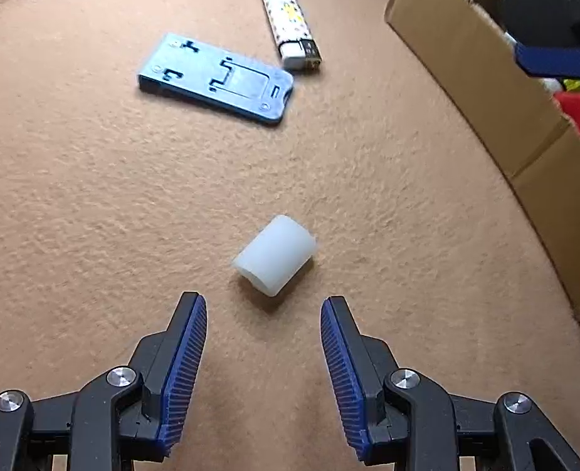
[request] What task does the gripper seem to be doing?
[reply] It seems to be picking up or putting down a small object on a brown surface.
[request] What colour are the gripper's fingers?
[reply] Black
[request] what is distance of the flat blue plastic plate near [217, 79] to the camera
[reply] 7.2 inches
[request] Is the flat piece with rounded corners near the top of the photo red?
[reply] No, it's blue.
